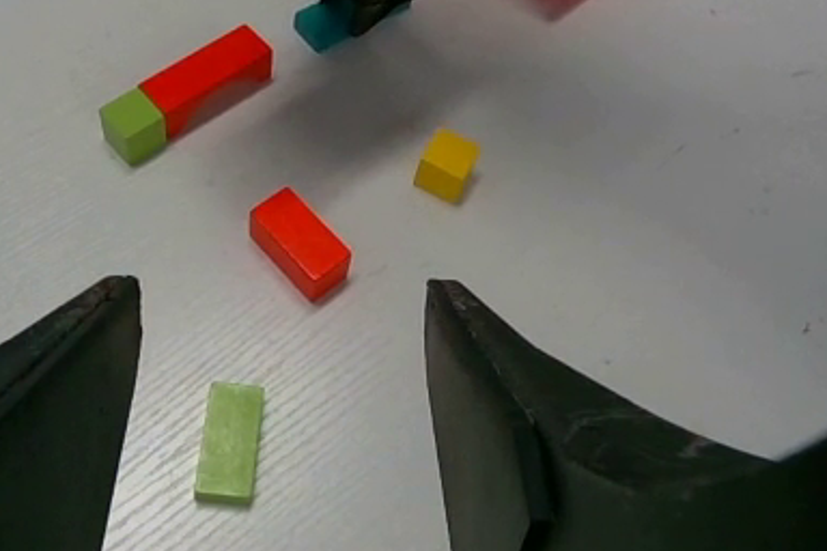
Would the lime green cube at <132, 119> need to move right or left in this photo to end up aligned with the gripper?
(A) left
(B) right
B
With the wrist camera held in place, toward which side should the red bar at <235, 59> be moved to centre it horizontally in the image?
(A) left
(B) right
B
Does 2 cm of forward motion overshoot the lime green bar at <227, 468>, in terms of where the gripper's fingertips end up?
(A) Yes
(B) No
B
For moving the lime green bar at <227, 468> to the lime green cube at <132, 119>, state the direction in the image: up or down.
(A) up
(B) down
A
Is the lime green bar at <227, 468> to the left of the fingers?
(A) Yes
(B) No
A
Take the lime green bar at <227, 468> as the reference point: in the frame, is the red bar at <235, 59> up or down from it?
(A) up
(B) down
A
